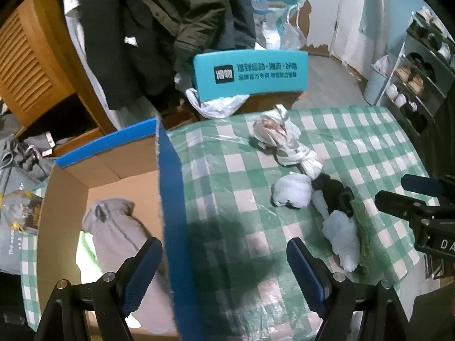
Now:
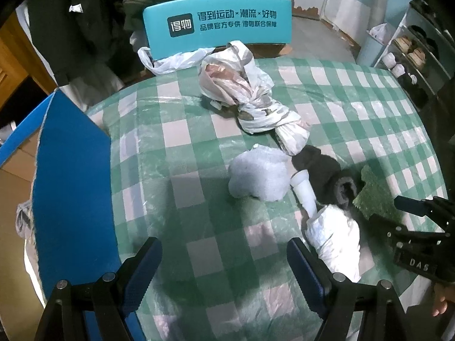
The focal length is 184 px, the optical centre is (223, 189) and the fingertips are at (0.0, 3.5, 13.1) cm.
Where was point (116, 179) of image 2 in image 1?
[189, 191]
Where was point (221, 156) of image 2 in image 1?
[265, 180]
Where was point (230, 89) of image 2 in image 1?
[274, 136]
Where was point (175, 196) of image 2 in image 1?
[237, 204]
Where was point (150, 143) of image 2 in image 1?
[217, 168]
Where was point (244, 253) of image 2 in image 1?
[282, 243]
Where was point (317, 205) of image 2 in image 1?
[329, 212]
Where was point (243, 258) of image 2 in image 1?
[282, 247]
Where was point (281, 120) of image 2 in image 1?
[304, 157]
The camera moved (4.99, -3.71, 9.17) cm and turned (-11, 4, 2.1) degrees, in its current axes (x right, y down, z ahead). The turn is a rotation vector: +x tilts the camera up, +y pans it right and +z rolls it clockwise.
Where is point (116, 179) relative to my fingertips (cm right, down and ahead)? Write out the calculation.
In image 1: (189, 191)
Lens distortion: too large to triangulate
Depth by eye: about 18.6 cm
Right of the camera: about -12.4 cm
Down from the camera: about -1.1 cm
From the fingertips = (right, down, depth) - fingertips = (-12.4, -1.1, 18.6) - (0.0, 3.5, 13.1) = (-12.4, -4.6, 5.5) cm
Between the fingers? no
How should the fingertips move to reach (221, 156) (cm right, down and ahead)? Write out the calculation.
In image 1: (265, 180)
Lens distortion: small
Corrected for the turn = (265, 180) rotated by (11, -4, -2.1) degrees = (252, 143)
Disparity in x = 252 - 221 = 31 px
Pixels from centre = 252 - 223 = 29 px
Depth = (focal length * move right - pixels from centre * move ahead) / disparity = (184 * 4.99 - 29 * 9.17) / 31 = (918.16 - 265.93) / 31 = 652.23 / 31 = 21.0 cm
Right of the camera = (x - centre x) * depth / focal length = (221 - 223) * 21.0 / 184 = -0.2 cm
Down from the camera = (y - centre y) * depth / focal length = (156 - 189) * 21.0 / 184 = -3.8 cm
From the fingertips = (right, down, depth) - fingertips = (-0.2, -3.8, 21.0) - (0.0, 3.5, 13.1) = (-0.2, -7.3, 7.9) cm
Between the fingers? no
